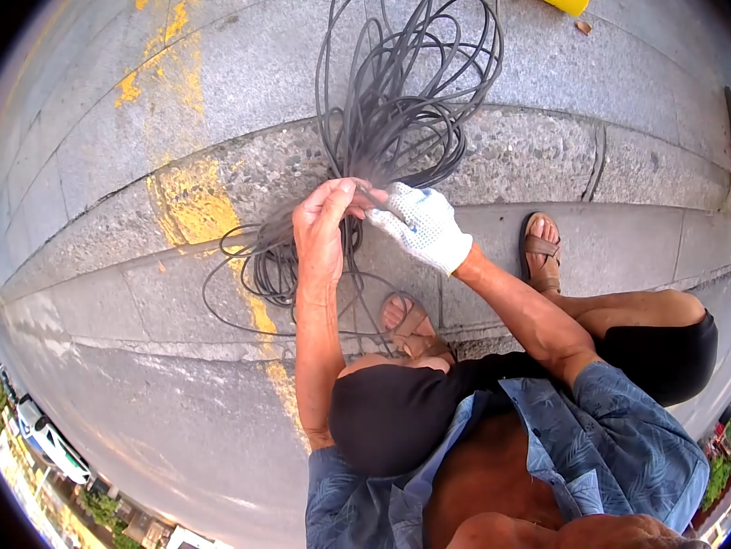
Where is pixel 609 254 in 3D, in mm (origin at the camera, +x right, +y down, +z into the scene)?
(699, -59, 582)

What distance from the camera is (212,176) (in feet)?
1.61

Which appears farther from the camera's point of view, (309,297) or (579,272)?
(579,272)

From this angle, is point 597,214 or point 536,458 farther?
point 597,214

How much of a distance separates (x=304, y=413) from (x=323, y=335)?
127mm

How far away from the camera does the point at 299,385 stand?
1.236 feet

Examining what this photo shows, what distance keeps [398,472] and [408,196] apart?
32.9 centimetres

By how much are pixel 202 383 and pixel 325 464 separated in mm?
790

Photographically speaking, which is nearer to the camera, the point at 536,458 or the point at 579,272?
the point at 536,458

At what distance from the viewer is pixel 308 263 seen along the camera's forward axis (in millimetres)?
325

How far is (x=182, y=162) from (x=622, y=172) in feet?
3.36

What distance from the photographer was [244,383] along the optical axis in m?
0.81

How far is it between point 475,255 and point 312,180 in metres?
0.32

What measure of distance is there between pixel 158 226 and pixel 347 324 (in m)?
0.56

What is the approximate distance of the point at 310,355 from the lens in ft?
1.19

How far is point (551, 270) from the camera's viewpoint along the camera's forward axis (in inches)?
20.81

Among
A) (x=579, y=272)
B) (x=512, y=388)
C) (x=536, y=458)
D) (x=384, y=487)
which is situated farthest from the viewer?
(x=579, y=272)

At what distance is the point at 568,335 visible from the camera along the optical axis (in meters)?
0.30

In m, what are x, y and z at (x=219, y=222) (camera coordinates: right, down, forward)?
(-0.335, -0.118, 0.576)

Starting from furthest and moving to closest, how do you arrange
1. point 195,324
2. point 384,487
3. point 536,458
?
1. point 195,324
2. point 384,487
3. point 536,458

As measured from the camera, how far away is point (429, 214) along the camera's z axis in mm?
355

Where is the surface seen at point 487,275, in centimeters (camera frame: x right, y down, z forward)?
(16.8, 0.1, 36.3)

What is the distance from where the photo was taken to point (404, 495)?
0.659 feet
